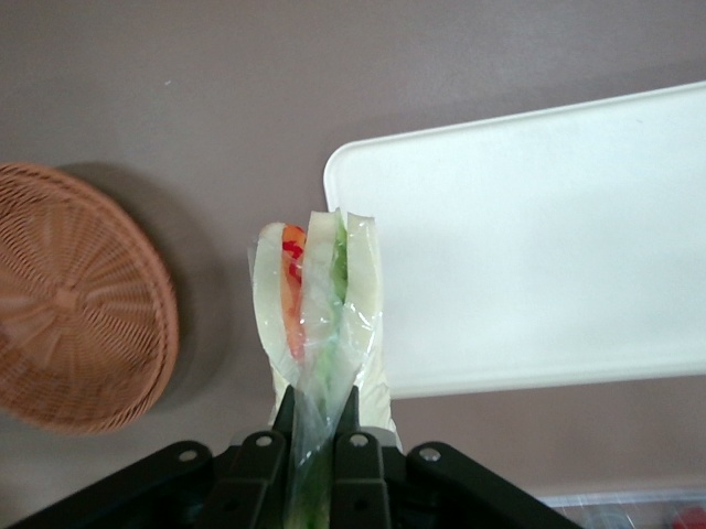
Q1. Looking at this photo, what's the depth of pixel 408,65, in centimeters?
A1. about 38.0 centimeters

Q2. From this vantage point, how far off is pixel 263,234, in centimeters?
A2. about 18.3 centimeters

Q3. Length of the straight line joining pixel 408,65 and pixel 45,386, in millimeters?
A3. about 533 millimeters

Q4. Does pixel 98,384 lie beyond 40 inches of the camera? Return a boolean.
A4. false

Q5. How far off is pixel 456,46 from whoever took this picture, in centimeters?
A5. about 37.2 centimeters

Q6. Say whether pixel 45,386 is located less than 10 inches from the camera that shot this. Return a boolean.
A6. false

